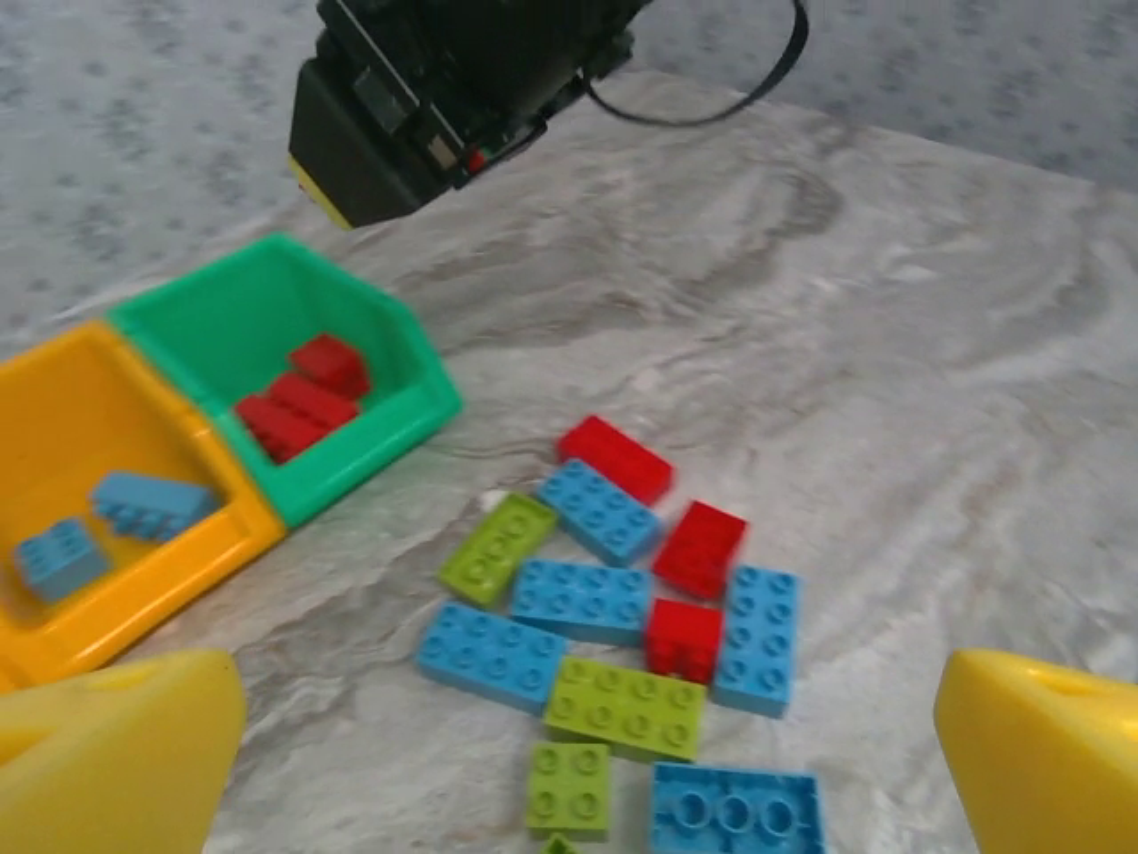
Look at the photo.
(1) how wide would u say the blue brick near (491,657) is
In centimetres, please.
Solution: Somewhere near 3.5 cm.
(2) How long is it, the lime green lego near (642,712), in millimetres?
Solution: I make the lime green lego near (642,712) about 62 mm.
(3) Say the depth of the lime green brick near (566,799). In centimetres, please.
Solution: It's about 26.9 cm away.
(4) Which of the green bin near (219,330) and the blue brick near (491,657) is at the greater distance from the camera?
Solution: Farther: the green bin
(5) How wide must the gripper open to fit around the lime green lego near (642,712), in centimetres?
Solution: Around 3.3 cm across.
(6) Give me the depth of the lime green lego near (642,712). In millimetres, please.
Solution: That's 292 mm.
